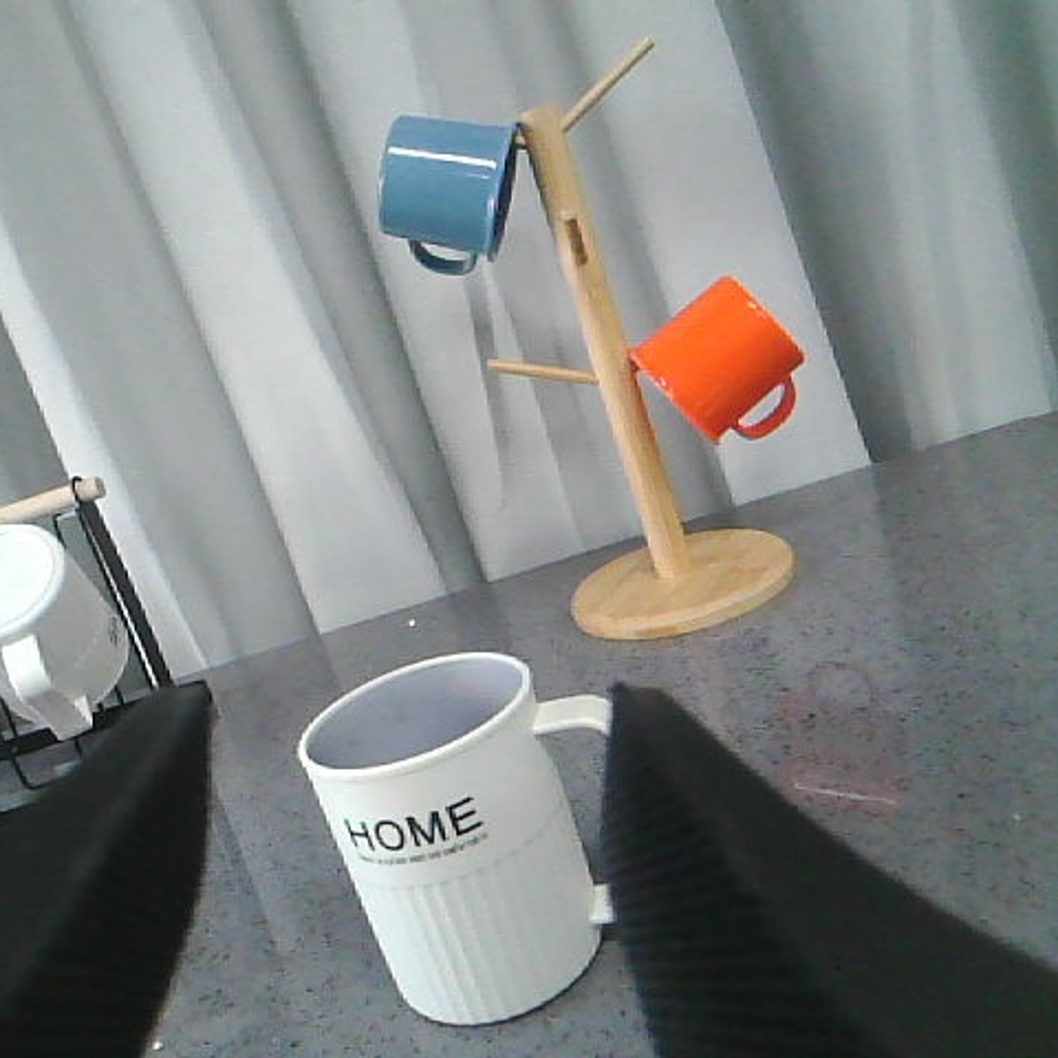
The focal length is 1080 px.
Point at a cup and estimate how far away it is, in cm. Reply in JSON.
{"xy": [433, 772], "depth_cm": 32.8}
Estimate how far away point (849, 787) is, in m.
0.408
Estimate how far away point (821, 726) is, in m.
0.454
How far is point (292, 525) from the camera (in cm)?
81.4
